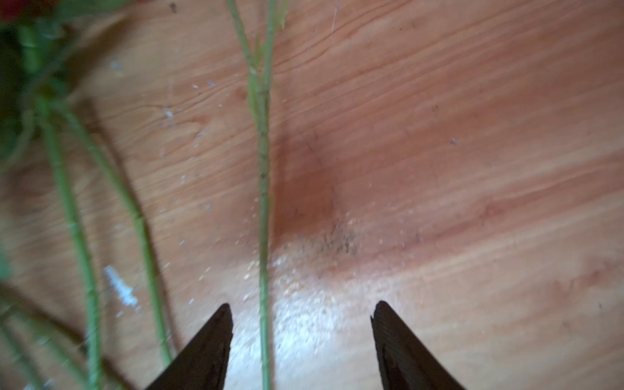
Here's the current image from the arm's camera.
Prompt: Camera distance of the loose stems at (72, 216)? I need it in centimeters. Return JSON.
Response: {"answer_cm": 13}

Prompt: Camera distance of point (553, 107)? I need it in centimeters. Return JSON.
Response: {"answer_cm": 13}

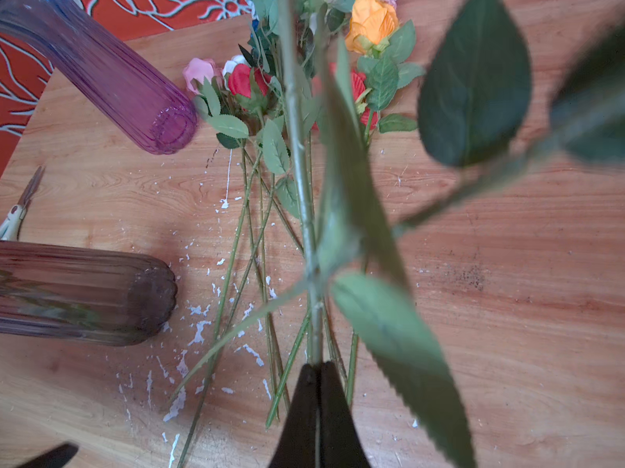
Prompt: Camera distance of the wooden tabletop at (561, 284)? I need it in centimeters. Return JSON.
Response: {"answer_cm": 23}

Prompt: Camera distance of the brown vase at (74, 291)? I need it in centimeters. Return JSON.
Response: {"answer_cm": 25}

